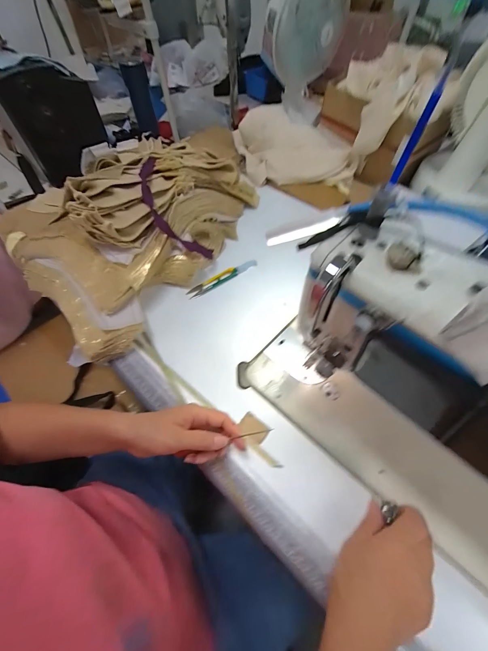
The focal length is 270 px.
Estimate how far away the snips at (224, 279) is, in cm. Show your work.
Edge pixels: (188, 296), (254, 260)
Physical span ≈ 14.1 cm
Span in pixels = √((254 - 188)² + (296 - 260)²) = 75 px
Distance = focal length · physical span / span in pixels = 270 · 14.1 / 75 = 50.8 cm
